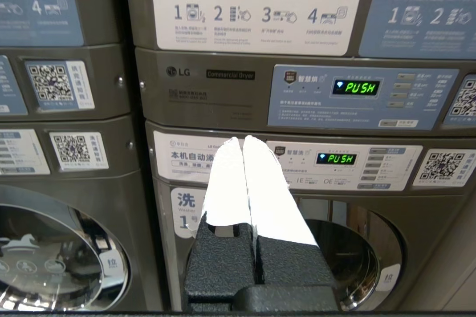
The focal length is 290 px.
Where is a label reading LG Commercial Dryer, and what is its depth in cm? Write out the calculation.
Location: (269, 25)
Edge pixels: (156, 26), (352, 26)
Apparent span = 352 - 156 = 196 px
Real span ≈ 28.4 cm
Depth = focal length · real span / apparent span = 290 · 28.4 / 196 = 42.0 cm
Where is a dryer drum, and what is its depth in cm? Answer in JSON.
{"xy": [22, 249], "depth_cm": 74.0}
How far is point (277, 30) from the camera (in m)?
0.414
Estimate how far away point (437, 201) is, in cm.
58.4
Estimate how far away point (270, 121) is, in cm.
49.2
